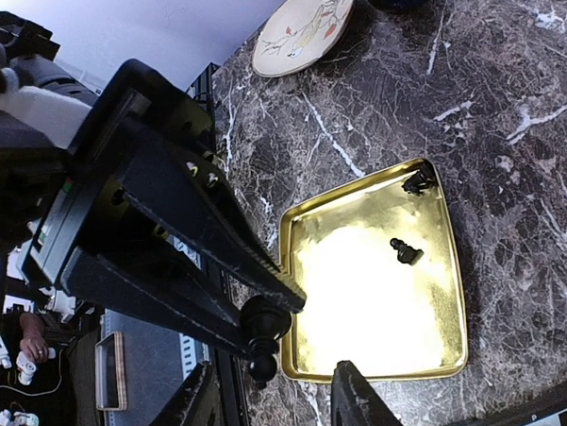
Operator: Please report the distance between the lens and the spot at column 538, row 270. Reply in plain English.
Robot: Its depth is about 17.6cm.
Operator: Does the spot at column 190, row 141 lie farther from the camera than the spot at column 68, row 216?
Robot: yes
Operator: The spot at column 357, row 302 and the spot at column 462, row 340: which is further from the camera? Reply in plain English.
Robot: The farther one is the spot at column 357, row 302.
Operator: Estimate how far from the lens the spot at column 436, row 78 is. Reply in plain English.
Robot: Around 27.4cm.
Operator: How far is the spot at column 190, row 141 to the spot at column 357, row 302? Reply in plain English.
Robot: approx 20.1cm
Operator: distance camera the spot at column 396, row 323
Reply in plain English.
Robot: Roughly 24.0cm.
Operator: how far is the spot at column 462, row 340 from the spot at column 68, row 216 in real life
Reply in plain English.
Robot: I get 24.7cm.
